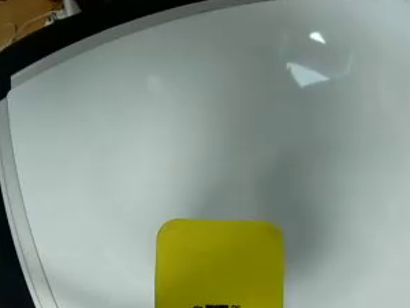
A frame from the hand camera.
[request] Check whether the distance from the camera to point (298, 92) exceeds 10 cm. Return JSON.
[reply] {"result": true}
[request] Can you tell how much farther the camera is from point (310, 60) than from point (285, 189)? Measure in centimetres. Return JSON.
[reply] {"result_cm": 3.9}
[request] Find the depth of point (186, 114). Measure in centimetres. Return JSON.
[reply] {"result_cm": 20.3}
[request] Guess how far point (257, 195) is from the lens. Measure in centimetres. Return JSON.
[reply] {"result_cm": 18.6}
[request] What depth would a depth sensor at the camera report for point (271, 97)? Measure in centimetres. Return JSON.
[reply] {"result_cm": 21.1}
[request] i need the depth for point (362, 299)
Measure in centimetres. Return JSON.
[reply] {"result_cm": 16.3}
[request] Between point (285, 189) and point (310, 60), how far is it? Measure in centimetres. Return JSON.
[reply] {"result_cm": 11.7}
